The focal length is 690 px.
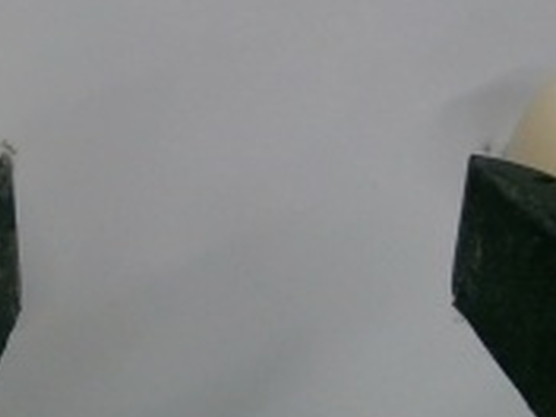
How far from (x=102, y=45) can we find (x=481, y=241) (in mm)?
173

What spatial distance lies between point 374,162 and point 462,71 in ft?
0.191

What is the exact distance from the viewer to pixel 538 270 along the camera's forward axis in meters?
0.089

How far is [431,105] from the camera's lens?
0.243 m

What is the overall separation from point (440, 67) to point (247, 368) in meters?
0.135

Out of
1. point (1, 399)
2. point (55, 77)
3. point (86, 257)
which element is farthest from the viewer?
point (55, 77)

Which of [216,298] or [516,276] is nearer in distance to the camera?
[516,276]

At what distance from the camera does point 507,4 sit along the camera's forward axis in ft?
0.922

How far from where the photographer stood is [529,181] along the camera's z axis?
0.097m

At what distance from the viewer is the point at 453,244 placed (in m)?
0.213

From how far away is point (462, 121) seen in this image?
24.2 centimetres

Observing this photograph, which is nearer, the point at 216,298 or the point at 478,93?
the point at 216,298

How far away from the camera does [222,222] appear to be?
20.3cm

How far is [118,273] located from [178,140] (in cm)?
5.1

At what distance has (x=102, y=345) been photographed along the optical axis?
6.90 inches

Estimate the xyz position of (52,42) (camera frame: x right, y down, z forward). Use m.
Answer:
(-0.080, -0.059, 0.231)

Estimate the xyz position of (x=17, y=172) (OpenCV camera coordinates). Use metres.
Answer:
(-0.079, -0.011, 0.200)

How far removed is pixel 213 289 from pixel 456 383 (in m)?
0.067

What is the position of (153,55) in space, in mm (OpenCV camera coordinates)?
(-44, -54, 235)

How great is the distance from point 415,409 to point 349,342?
0.073 feet

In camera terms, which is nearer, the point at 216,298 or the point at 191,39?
the point at 216,298

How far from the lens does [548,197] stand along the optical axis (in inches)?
3.65

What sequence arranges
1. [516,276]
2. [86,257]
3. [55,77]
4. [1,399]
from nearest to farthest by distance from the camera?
[516,276], [1,399], [86,257], [55,77]
